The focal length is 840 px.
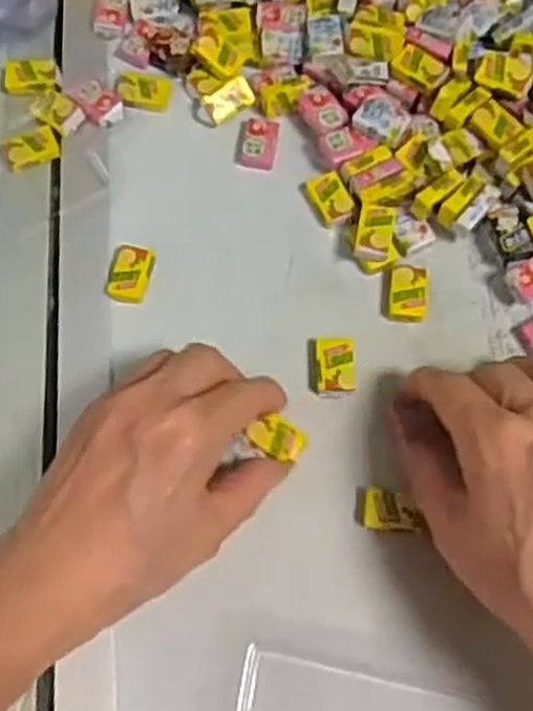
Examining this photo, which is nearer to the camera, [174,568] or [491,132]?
[174,568]

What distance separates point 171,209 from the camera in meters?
0.415

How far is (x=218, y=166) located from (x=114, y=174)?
0.053 m

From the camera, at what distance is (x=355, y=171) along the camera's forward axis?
0.404m

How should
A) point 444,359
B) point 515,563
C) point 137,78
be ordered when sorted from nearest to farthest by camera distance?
point 515,563 < point 444,359 < point 137,78

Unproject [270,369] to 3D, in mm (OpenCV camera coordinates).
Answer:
(2, 6, 390)

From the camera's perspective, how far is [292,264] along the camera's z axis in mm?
409

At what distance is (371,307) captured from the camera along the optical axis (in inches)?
15.69

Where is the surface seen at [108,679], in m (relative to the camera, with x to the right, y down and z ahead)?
(-0.064, 0.130, 0.347)

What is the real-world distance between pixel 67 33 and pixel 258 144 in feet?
0.431

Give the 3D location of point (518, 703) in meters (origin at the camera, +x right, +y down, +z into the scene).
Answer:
(0.100, 0.137, 0.347)

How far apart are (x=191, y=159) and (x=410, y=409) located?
0.557ft

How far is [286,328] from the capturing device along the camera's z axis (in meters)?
0.399

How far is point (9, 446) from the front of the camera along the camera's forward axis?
381 mm

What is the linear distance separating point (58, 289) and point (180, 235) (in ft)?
0.215

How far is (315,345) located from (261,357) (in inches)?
1.02

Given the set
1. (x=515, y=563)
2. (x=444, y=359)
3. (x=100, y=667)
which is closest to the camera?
(x=515, y=563)

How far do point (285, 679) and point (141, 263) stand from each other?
193 millimetres

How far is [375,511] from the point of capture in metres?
0.363

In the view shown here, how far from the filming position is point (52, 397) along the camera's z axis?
1.263 ft

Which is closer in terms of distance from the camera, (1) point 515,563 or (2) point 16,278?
(1) point 515,563

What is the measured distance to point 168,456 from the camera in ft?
0.983
